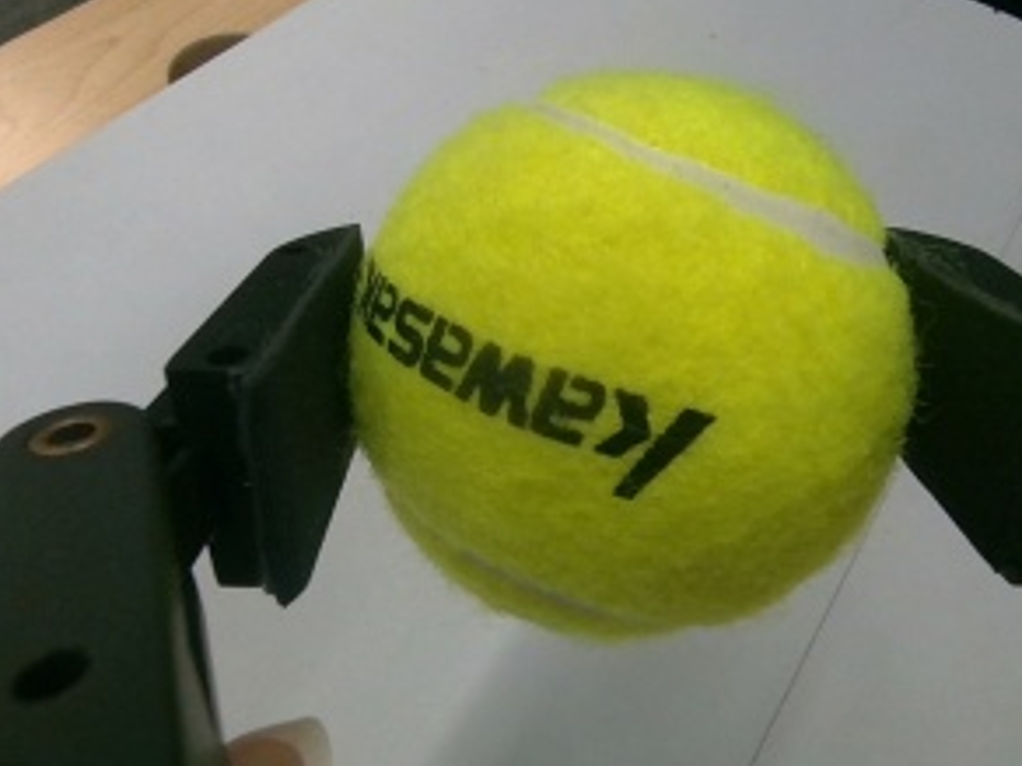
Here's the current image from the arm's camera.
the tennis ball located at <635, 355> width, estimated:
67 millimetres
sensor-to-tennis ball located at <635, 355> distance:
79 millimetres
